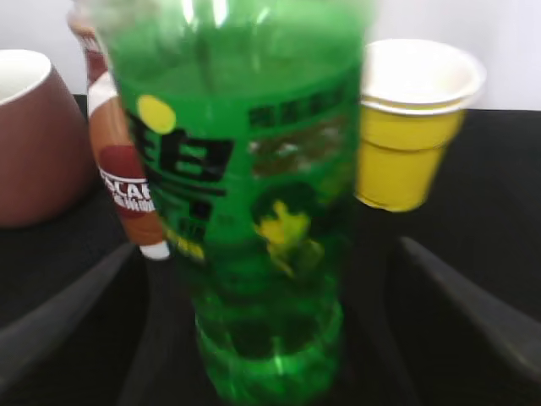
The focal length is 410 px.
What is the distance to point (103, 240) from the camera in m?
0.204

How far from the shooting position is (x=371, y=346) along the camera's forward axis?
0.153 metres

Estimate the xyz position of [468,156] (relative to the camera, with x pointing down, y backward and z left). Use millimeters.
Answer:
(-18, -233, -109)

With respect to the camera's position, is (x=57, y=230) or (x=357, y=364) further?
(x=57, y=230)

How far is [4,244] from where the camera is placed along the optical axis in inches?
8.13

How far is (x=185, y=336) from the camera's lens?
160mm

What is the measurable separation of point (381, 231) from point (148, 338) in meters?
0.111

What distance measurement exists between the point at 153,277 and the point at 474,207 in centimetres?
15.5

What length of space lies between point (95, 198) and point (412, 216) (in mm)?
168

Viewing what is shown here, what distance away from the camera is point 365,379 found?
14.4 cm

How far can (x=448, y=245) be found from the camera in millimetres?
185

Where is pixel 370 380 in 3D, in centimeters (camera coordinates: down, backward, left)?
(6.6, -14.4, -3.4)

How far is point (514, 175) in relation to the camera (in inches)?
8.55

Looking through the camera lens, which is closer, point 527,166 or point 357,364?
point 357,364

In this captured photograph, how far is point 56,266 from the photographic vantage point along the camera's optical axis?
19.4cm

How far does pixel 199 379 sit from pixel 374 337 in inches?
2.55

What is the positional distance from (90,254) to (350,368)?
129 millimetres

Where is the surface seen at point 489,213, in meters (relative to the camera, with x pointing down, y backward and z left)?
(0.012, -0.198, -0.103)

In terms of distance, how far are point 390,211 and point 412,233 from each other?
0.016 meters

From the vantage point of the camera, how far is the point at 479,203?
0.203 m
